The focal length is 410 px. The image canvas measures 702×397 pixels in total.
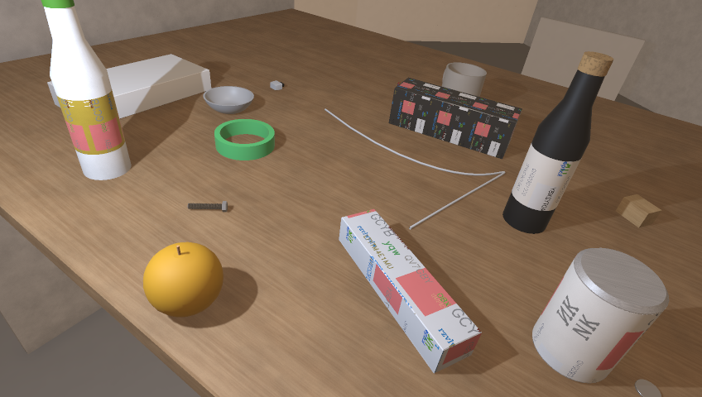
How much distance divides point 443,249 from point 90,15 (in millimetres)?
946

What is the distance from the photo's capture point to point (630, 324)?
0.330 meters

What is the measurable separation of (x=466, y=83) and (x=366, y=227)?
458 mm

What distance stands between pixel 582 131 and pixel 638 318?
230 mm

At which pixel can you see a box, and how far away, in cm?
(409,291), 40.6 cm

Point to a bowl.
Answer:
(228, 98)

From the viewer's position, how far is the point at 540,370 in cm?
39.2

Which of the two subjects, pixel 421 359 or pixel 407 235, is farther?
pixel 407 235

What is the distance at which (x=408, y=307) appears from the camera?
15.46 inches

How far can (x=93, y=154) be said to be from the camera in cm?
53.4

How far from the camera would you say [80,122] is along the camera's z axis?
0.507 m

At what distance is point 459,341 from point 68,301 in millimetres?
1237

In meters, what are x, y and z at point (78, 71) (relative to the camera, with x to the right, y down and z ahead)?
(-0.315, -0.147, 0.476)

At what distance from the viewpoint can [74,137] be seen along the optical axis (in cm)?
52.2

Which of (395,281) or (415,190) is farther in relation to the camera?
(415,190)

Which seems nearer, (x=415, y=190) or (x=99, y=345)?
(x=415, y=190)

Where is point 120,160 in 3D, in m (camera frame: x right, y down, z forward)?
(-0.314, -0.051, 0.561)

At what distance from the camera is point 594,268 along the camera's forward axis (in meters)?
0.352

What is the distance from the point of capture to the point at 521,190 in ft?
1.765
